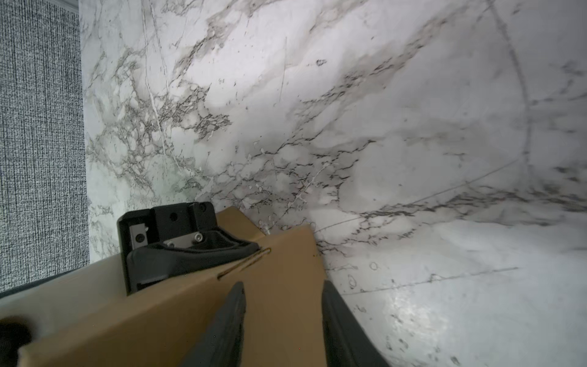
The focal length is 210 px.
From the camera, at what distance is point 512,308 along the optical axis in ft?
0.373

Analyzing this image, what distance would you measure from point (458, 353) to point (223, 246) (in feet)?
0.561

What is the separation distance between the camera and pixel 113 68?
41.2 cm

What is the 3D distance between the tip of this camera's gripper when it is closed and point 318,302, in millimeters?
71

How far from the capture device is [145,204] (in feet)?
1.172

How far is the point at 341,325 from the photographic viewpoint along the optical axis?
68 millimetres

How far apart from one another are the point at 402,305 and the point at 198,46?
326 millimetres

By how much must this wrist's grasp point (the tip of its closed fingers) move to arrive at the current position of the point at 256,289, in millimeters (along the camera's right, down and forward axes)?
(-17, 7, 19)

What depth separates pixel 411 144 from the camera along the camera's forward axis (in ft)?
0.450

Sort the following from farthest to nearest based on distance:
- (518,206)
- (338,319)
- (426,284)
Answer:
1. (426,284)
2. (518,206)
3. (338,319)

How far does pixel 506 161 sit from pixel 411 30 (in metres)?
0.093

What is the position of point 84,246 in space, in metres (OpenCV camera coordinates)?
(-0.576, 0.182, 0.586)

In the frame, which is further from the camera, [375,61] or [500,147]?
[375,61]

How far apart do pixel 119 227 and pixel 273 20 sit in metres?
0.214

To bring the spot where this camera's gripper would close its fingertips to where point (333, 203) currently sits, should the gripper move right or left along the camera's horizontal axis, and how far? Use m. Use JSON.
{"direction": "right", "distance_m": 0.038}

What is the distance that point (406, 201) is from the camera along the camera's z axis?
14.0 centimetres

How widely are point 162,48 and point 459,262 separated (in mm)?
412

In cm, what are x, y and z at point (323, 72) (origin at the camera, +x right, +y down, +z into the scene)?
(3.0, -8.1, 17.0)

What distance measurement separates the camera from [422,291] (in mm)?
137

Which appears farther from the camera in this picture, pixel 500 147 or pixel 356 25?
pixel 356 25

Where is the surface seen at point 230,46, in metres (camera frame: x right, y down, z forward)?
(-0.061, -0.136, 0.227)

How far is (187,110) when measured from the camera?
27.7 cm

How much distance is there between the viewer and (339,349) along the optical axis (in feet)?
0.219

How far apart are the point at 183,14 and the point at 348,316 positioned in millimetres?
360

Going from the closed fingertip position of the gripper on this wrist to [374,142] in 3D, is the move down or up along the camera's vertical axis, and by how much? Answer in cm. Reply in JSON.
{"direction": "up", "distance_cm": 7.5}

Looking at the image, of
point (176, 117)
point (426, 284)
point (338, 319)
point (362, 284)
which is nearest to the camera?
point (338, 319)

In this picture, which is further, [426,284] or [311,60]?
[311,60]
